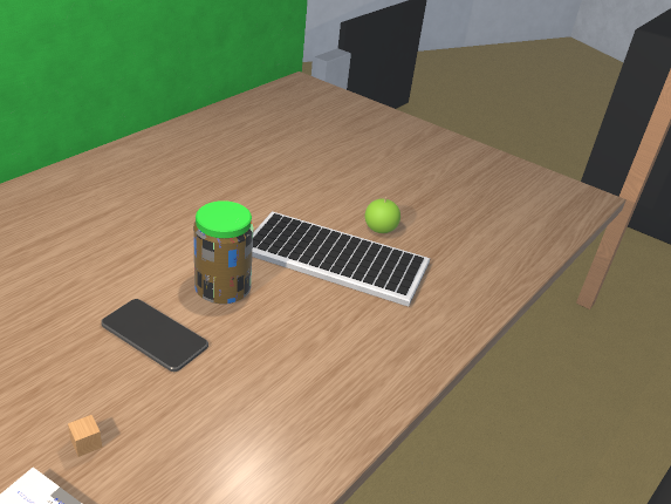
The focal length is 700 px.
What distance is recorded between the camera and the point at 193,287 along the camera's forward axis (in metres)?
1.098

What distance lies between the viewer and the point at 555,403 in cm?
211.1

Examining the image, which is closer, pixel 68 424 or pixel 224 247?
pixel 68 424

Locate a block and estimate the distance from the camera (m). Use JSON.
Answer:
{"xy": [84, 435], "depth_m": 0.810}

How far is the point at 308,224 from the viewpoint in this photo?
4.096 feet

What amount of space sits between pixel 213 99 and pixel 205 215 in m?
0.715

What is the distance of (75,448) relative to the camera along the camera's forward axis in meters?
0.819

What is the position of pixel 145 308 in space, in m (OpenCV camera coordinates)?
(-0.286, 0.085, 1.033)

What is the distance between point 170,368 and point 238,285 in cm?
17.5

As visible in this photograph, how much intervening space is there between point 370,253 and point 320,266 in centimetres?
9.8

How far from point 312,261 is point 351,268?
67 mm

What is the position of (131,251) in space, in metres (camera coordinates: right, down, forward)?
(-0.344, -0.001, 1.157)

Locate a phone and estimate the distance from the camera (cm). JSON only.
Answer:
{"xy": [155, 334], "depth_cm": 99.1}

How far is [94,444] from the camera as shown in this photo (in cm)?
82.3

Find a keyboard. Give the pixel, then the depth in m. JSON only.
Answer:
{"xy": [340, 258], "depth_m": 1.175}

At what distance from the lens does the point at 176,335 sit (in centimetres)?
99.4

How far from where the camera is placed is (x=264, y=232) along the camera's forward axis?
121.3 cm

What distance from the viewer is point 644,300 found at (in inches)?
101.42

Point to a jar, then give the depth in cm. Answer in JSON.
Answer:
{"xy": [223, 252], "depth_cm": 100.9}
